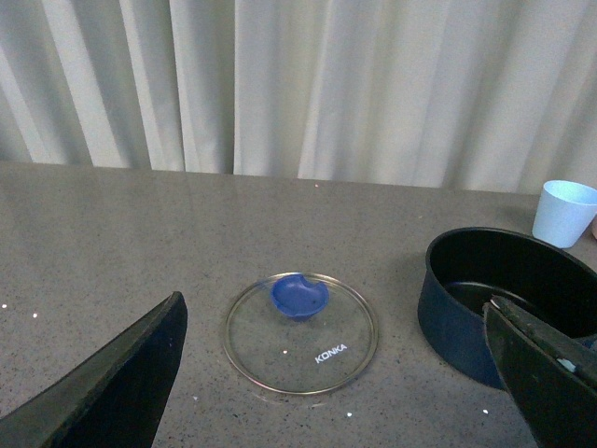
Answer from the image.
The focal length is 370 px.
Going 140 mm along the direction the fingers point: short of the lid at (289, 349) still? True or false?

true

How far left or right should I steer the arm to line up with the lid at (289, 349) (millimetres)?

left: 17 mm

